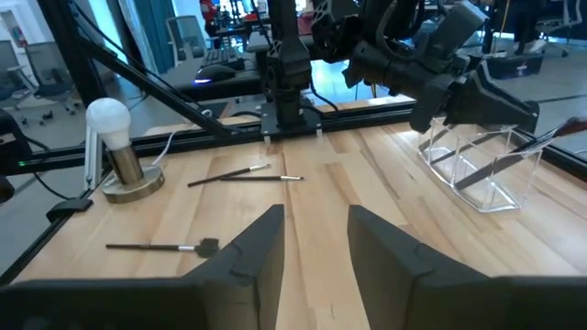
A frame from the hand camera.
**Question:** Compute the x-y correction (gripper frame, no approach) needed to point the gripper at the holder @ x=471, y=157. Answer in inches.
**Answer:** right: 9.5, then down: 3.0

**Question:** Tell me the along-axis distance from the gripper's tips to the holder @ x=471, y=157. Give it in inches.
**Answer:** 11.7

